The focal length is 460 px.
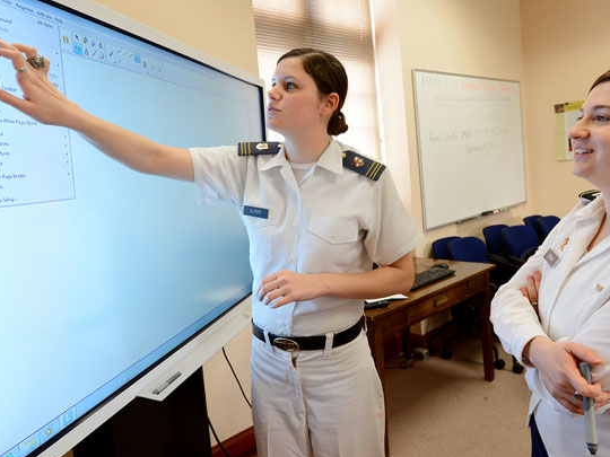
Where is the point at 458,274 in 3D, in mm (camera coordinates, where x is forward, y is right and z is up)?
(2924, 991, -299)

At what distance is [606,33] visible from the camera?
169 inches

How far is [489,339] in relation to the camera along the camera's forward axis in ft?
10.2

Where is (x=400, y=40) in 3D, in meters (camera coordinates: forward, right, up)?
(3.43, 0.72, 1.43)

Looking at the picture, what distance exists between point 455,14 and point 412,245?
339 cm

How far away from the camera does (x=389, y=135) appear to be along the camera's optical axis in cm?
366

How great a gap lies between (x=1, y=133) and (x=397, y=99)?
10.3ft

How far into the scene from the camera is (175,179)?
1.19m

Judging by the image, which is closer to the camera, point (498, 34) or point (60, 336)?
point (60, 336)

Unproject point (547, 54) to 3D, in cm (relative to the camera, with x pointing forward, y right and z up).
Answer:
(466, 251, 181)

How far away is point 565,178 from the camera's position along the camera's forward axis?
468 cm

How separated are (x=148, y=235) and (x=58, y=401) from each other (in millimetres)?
428

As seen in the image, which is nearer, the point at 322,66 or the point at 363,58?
the point at 322,66

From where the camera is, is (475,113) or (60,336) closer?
(60,336)

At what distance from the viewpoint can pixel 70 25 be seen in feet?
2.91

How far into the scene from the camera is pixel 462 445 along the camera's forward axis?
243 cm

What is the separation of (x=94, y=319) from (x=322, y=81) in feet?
2.58

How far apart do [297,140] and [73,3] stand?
1.92 feet

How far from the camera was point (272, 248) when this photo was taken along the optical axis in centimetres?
126

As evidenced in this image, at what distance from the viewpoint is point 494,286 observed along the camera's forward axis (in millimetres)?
3433

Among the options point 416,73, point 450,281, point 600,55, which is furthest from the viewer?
point 600,55

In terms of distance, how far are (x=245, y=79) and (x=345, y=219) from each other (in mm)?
775

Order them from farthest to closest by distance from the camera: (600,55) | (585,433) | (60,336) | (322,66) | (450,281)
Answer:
(600,55), (450,281), (322,66), (585,433), (60,336)
